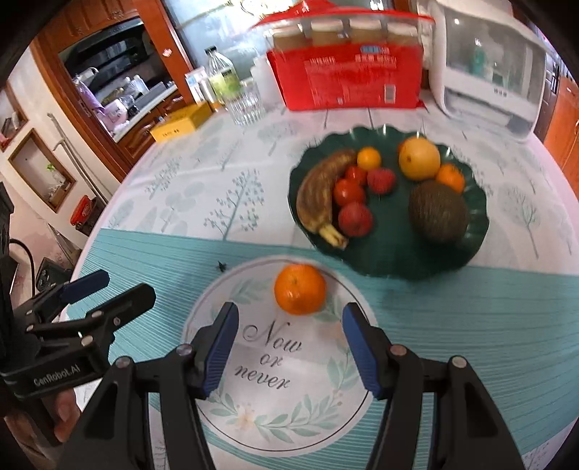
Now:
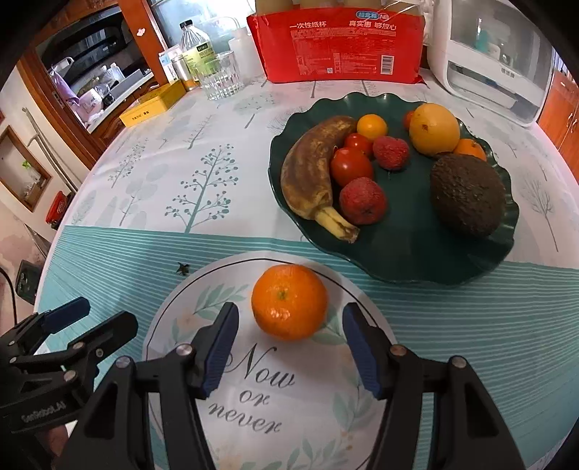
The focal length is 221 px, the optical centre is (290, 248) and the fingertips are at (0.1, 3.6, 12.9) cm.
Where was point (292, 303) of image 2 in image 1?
[301, 292]
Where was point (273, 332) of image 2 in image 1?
[288, 312]
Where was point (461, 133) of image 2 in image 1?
[444, 160]
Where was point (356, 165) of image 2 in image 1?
[351, 192]
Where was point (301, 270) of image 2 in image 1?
[308, 268]
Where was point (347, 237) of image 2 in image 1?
[340, 246]
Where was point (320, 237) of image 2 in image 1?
[322, 245]
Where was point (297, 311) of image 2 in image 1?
[304, 298]
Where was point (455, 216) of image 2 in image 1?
[422, 229]
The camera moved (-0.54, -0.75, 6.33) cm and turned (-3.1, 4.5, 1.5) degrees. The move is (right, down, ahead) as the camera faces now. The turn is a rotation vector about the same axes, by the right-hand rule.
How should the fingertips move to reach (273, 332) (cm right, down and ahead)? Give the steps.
Match in image 1: (288, 312)
Lens distortion: too large to triangulate
Depth by eye ≈ 11.9 cm
Right of the camera ≈ -1.0 cm
Down from the camera ≈ 4.8 cm
Offset = (right, down, depth) - fingertips = (-1.0, 4.8, 11.9) - (0.1, 3.6, 12.9) = (-1.1, 1.2, -1.0) cm
Between the fingers? yes
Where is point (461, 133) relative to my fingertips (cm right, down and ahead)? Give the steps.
Match in image 1: (444, 160)
Lens distortion: too large to triangulate
Depth by eye ≈ 16.8 cm
Right of the camera ≈ 19.5 cm
Down from the camera ≈ -13.1 cm
Offset = (right, down, depth) - fingertips = (19.5, -13.1, 16.8) - (0.1, 3.6, 12.9) = (19.4, -16.7, 3.9) cm
Between the fingers? no
